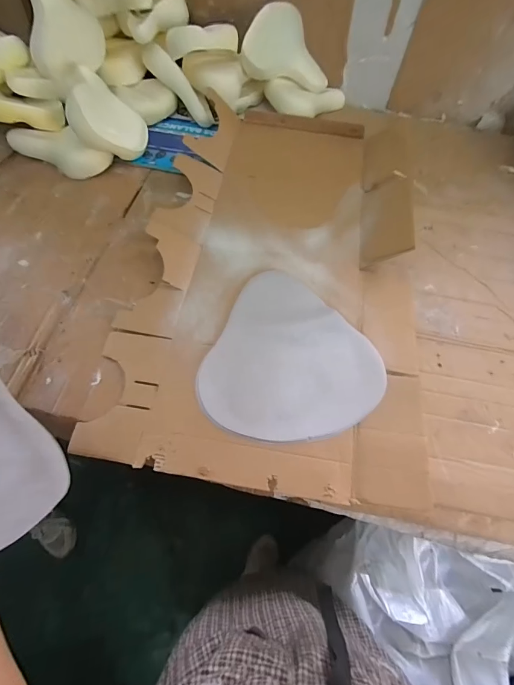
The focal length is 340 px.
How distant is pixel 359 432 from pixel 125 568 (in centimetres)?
92.6

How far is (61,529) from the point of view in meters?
1.059

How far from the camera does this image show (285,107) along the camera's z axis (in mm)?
979

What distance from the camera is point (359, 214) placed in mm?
827

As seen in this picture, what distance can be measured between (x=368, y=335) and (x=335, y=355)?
0.356ft

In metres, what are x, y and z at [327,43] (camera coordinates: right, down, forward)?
(0.206, -0.872, 0.988)

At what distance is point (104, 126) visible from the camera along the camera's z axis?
2.571 feet

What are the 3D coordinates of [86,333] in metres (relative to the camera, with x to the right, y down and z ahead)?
(-0.337, -0.017, 0.672)

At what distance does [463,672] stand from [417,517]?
37.6 centimetres

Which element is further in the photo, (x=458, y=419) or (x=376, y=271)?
(x=376, y=271)

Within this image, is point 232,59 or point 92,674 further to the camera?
point 232,59

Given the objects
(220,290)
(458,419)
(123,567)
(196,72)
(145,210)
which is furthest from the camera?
(123,567)

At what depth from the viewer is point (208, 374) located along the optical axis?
61.0 cm

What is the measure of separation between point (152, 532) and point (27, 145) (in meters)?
1.168

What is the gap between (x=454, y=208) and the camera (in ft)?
2.809

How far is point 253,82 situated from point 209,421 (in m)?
0.983

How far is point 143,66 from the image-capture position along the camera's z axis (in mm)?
962

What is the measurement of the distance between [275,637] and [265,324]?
0.466m

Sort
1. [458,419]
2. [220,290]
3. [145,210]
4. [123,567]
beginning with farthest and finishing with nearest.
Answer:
[123,567] > [145,210] > [220,290] > [458,419]

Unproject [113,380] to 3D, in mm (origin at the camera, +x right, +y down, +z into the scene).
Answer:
(-266, 71, 631)

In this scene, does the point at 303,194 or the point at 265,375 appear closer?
the point at 265,375

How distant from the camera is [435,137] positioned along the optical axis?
96.7 centimetres

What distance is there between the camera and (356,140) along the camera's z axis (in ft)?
3.033
